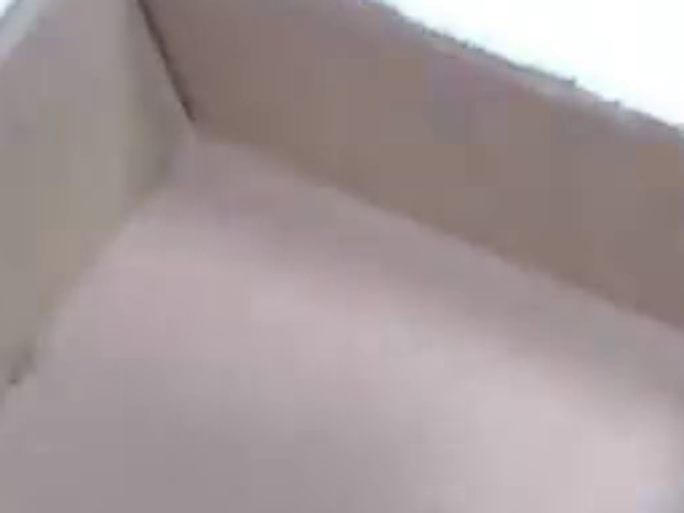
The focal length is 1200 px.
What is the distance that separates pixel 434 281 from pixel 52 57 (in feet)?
0.23

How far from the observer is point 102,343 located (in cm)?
21.9

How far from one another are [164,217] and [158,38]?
3.2 centimetres

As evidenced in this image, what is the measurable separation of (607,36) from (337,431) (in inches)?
3.86

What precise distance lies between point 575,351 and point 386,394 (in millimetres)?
34

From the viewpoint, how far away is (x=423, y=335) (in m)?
0.21

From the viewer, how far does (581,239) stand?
7.93 inches

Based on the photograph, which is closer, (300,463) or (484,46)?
(484,46)

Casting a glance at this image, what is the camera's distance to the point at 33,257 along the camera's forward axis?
0.692 feet

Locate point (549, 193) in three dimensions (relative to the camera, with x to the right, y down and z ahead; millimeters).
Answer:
(33, -10, 195)

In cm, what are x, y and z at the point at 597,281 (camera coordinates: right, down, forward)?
(4.4, 0.4, 20.9)

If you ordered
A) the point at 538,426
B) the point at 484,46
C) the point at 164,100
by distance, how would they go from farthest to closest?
the point at 164,100, the point at 538,426, the point at 484,46

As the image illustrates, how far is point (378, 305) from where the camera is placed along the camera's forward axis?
21.6 centimetres

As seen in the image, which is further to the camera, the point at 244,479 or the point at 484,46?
the point at 244,479

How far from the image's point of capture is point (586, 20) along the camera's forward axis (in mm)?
244

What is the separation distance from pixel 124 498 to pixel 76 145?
5.8cm

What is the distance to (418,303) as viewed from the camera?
21.6cm

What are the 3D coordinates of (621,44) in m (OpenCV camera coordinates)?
(0.055, -0.042, 0.240)

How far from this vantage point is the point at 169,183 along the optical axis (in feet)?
0.77

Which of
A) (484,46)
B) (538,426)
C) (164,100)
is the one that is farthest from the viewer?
(164,100)

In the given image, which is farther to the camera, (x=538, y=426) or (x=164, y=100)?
(x=164, y=100)

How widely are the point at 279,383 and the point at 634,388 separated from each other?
62 millimetres

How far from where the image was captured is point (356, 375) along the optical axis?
8.28 inches
